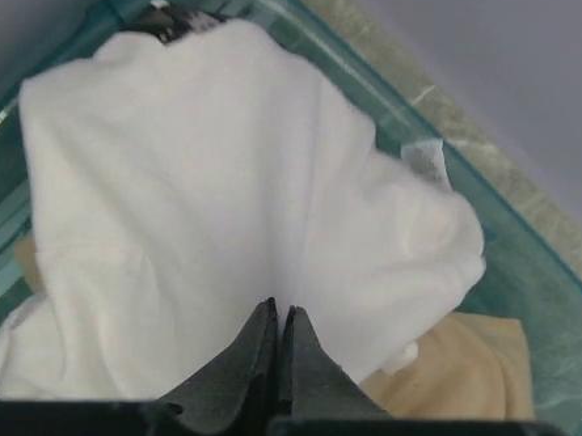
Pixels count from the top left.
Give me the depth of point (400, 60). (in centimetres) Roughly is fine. About 39 centimetres
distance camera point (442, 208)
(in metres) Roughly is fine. About 0.21 metres
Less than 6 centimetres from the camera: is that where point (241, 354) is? No
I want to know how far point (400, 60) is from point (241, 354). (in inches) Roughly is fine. About 13 inches
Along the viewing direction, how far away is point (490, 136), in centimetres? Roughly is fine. About 39 centimetres
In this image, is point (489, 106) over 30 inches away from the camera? No
